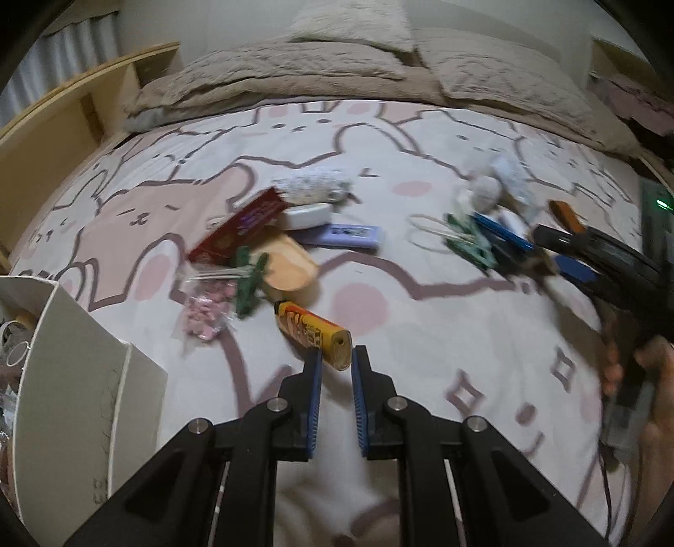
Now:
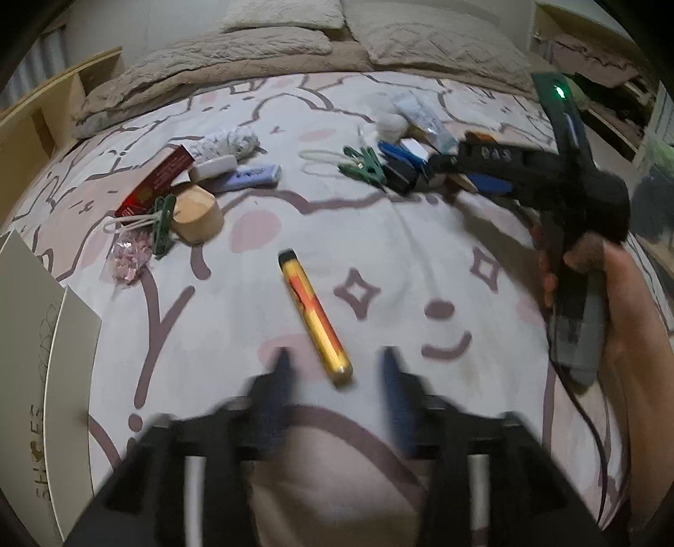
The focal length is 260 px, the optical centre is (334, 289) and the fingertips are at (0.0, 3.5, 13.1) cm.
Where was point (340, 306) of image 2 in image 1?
[449, 411]
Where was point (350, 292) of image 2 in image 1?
[459, 396]
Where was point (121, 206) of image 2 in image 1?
[195, 246]
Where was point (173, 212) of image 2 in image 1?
[264, 270]
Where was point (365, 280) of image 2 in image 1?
[472, 385]
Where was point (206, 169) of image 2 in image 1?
[300, 220]
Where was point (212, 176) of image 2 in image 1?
[305, 227]
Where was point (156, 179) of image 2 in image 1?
[240, 223]
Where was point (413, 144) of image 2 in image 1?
[510, 219]
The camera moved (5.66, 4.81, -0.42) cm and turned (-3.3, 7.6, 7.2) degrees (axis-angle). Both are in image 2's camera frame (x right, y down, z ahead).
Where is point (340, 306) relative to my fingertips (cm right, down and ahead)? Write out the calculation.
Match in image 1: (449, 411)
Lens distortion: too large to triangulate
Depth ≈ 15.2 cm
Right of the camera = (x - centre x) × depth / focal length = (340 - 334) × 15.2 / 260 = 0.4 cm
Down from the camera = (y - centre y) × depth / focal length = (306 - 289) × 15.2 / 260 = 1.0 cm
Offset = (right, down, depth) - fingertips = (0.4, 1.0, 15.2) - (0.0, 3.5, 13.1) = (0.4, -2.5, 2.1) cm
Between the fingers? no
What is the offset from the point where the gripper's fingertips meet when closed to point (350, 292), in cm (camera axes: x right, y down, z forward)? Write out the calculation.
Match in image 1: (459, 396)
Lens distortion: too large to triangulate
Depth ≈ 15.7 cm
Right of the camera = (x - centre x) × depth / focal length = (350 - 334) × 15.7 / 260 = 1.0 cm
Down from the camera = (y - centre y) × depth / focal length = (292 - 289) × 15.7 / 260 = 0.2 cm
Offset = (right, down, depth) - fingertips = (1.0, 0.2, 15.7) - (0.0, 3.5, 13.1) = (1.0, -3.3, 2.6) cm
Between the fingers? no
